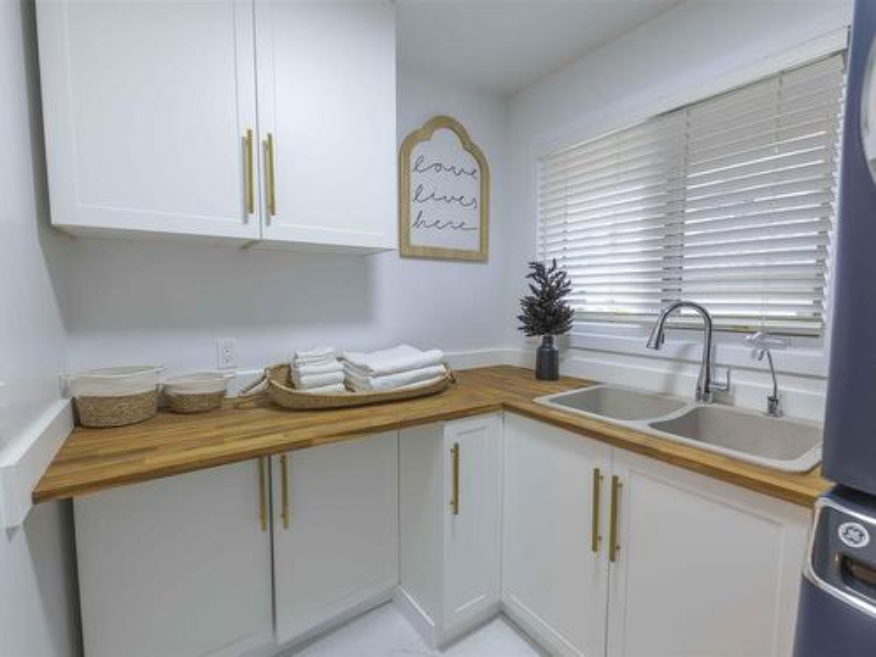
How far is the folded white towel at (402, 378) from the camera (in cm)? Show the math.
Opposite edges: (346, 380), (446, 374)
True size ≈ 35.1 cm
Size in the image = √((446 - 346)² + (380 - 374)²) = 100 px
Focal length ≈ 420 px
Distance from the camera = focal length × true size / size in the image = 420 × 35.1 / 100 = 147.4 cm
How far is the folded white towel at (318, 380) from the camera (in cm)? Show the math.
Opposite edges: (292, 383), (344, 377)
True size ≈ 17.6 cm
Size in the image = √((344 - 292)² + (383 - 377)²) = 52 px
Distance from the camera = focal length × true size / size in the image = 420 × 17.6 / 52 = 142.2 cm
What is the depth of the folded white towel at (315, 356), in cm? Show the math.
Opposite edges: (291, 358), (338, 353)
True size ≈ 16.4 cm
Size in the image = √((338 - 291)² + (358 - 353)²) = 47 px
Distance from the camera = focal length × true size / size in the image = 420 × 16.4 / 47 = 146.6 cm
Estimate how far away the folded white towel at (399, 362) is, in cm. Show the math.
Opposite edges: (347, 366), (443, 352)
True size ≈ 34.9 cm
Size in the image = √((443 - 347)² + (366 - 352)²) = 97 px
Distance from the camera = focal length × true size / size in the image = 420 × 34.9 / 97 = 151.1 cm
